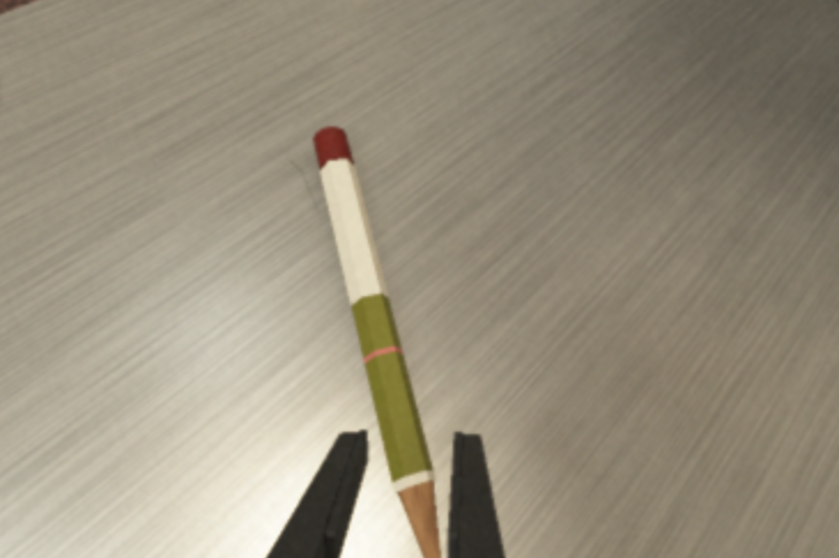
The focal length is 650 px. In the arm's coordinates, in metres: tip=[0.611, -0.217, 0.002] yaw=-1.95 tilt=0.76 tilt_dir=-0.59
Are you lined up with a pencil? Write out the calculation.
Pencil: pixel (380, 347)
Going straight down, the gripper lands at: (385, 489)
Error right in the picture ≈ -0.005 m
Error up in the picture ≈ 0.030 m
Picture right, in the arm's axes = (cos(yaw), sin(yaw)) = (cos(-1.95), sin(-1.95)) = (-0.370, -0.929)
Picture up, in the arm's axes = (-sin(yaw), cos(yaw)) = (0.929, -0.370)
Move = error right × picture right + error up × picture up = -0.005 × (-0.370, -0.929) + 0.030 × (0.929, -0.370) = (0.030, -0.006) m
New position = tip + move = (0.611, -0.217) + (0.030, -0.006) = (0.641, -0.223) m
Distance to move = √(0.030² + (-0.006)²) = 0.031 m
Lined up (within 0.02 m)? 0.031 ≥ 0.02, so no
